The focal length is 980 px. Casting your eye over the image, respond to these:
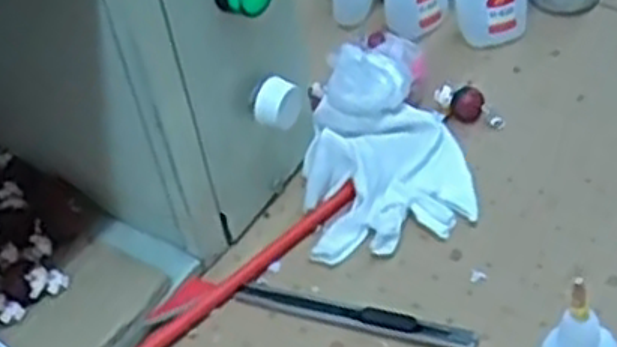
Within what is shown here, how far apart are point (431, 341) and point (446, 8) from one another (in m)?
0.272

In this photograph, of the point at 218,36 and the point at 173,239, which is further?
the point at 173,239

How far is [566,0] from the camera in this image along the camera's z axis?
2.121 feet

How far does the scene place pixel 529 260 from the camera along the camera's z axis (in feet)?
1.630

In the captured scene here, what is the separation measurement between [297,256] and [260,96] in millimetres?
87

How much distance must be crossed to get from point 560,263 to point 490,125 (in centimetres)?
11.2

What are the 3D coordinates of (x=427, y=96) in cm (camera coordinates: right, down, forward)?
(7.2, -4.6, 58.9)

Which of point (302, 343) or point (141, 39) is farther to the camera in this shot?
point (302, 343)

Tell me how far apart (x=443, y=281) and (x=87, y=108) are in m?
0.207

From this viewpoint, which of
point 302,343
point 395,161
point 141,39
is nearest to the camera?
point 141,39

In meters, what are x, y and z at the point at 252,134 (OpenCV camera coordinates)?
(-0.029, -0.020, 0.519)

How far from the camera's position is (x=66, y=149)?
54.2cm

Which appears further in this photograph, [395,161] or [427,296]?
[395,161]

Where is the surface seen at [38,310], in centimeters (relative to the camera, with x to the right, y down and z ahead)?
(-13.0, 6.6, 49.8)

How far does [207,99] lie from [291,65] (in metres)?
0.056

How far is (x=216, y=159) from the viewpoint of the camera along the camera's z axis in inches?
19.70

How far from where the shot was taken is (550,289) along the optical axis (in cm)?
48.2

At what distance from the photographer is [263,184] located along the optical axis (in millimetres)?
546

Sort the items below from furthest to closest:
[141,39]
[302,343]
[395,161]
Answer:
[395,161]
[302,343]
[141,39]

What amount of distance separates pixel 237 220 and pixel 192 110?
0.274ft

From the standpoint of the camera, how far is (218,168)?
504mm

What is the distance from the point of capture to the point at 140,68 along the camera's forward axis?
1.437 feet

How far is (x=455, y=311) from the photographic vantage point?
48.6 centimetres
